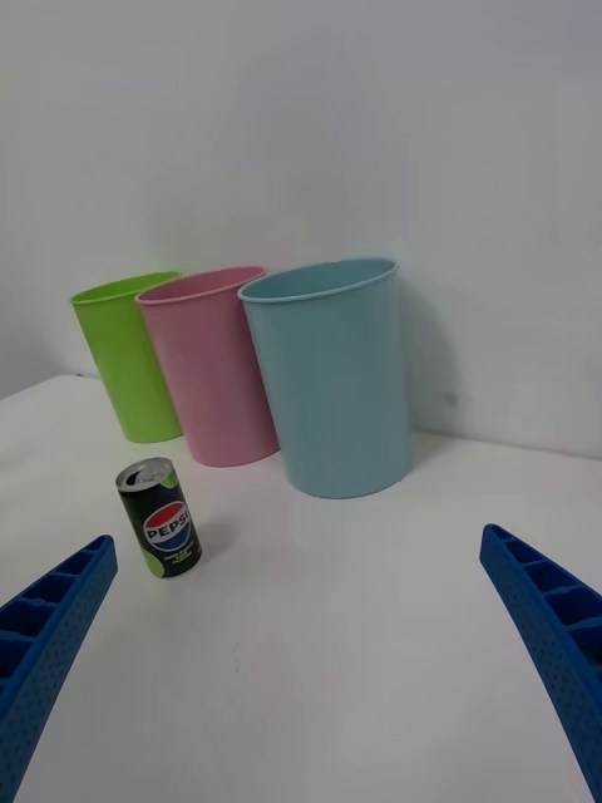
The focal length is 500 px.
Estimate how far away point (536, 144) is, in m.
0.421
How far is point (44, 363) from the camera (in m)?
1.197
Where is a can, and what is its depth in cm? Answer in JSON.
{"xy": [153, 497], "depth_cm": 42.4}
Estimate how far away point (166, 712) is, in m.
0.338
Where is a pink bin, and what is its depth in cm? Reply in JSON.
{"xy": [201, 339], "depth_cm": 55.4}
